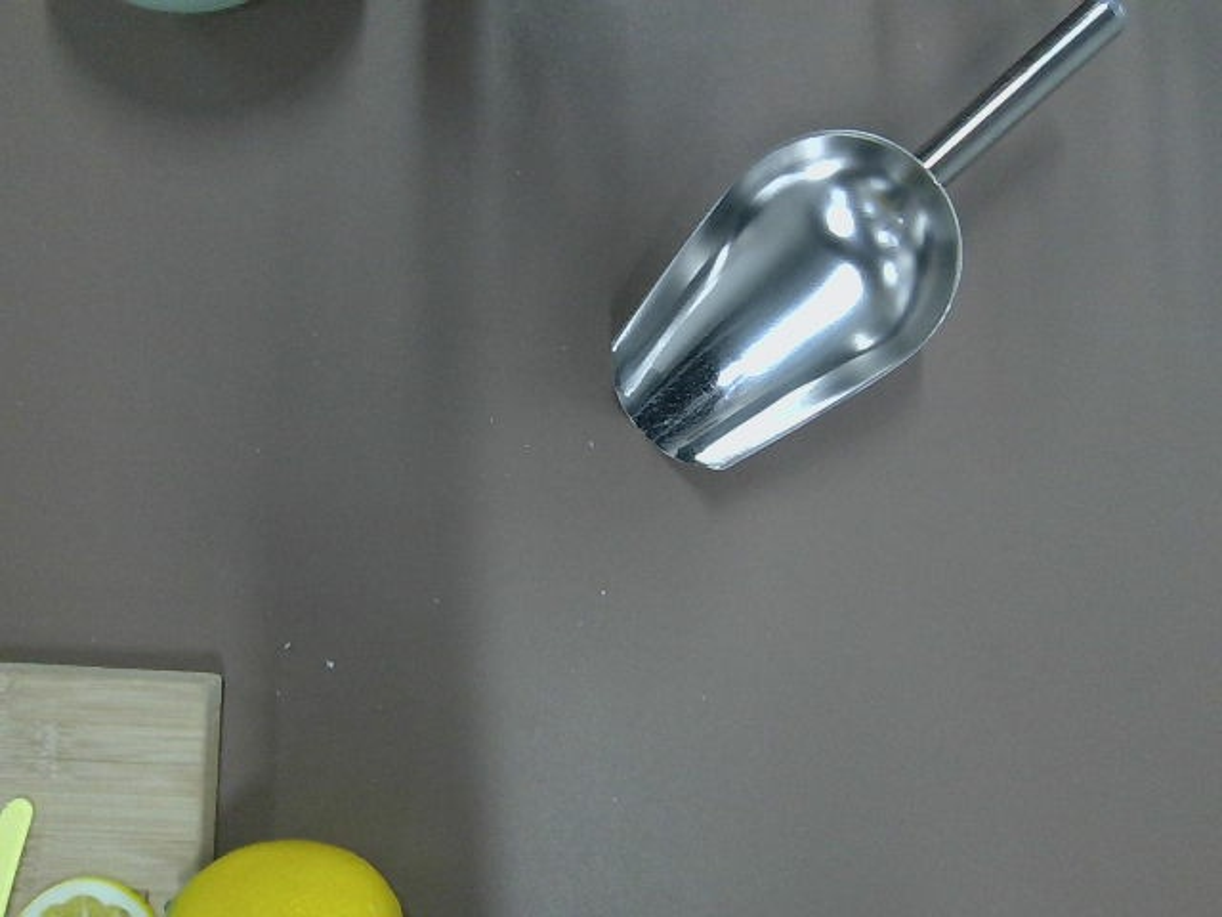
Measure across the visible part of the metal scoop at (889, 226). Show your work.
Physical size ≈ 8.3 cm
Edge pixels: (806, 137), (952, 293)
Apparent size = √((952 − 806)² + (293 − 137)²) = 214 px
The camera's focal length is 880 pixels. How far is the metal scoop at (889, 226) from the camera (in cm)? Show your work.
Distance from the camera = focal length × physical size / apparent size = 880 × 8.3 / 214 = 34.1 cm
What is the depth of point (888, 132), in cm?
38.3
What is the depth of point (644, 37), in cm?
38.0
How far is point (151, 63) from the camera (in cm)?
37.5
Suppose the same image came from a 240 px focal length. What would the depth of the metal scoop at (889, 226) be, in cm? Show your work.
Distance from the camera = focal length × physical size / apparent size = 240 × 8.3 / 214 = 9.3 cm
